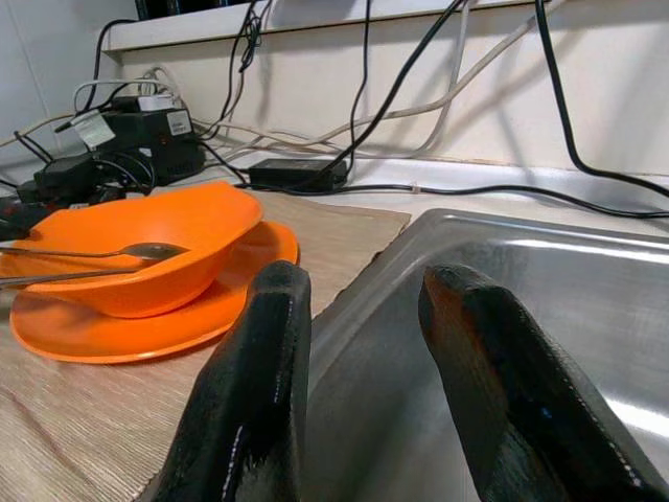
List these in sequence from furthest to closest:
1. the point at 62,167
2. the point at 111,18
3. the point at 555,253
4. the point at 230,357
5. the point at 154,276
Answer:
the point at 111,18 → the point at 62,167 → the point at 555,253 → the point at 154,276 → the point at 230,357

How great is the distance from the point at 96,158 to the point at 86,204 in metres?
0.082

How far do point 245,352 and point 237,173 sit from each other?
2.056ft

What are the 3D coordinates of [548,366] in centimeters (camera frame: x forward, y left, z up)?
(6.2, -3.2, -1.8)

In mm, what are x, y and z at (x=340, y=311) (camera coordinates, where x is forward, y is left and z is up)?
(329, -7, -53)

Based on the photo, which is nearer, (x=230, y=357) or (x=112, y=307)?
(x=230, y=357)

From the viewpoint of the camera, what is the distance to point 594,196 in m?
0.423

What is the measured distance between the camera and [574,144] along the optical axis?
16.17 inches

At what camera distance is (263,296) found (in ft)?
0.252

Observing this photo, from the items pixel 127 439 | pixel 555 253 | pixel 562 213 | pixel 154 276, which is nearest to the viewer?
pixel 127 439

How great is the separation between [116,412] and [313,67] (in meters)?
0.452

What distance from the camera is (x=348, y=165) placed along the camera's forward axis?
1.849 ft

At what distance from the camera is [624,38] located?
359mm

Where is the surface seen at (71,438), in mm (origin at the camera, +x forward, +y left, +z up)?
(222, 137, -103)

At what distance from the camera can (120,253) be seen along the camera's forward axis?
35.1 cm

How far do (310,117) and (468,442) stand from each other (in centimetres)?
54.1

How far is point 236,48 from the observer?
60.9 cm

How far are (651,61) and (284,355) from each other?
442 mm

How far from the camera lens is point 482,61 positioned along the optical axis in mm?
417

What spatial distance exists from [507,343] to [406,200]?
0.465 meters

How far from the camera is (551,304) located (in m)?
0.378

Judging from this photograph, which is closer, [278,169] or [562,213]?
[562,213]
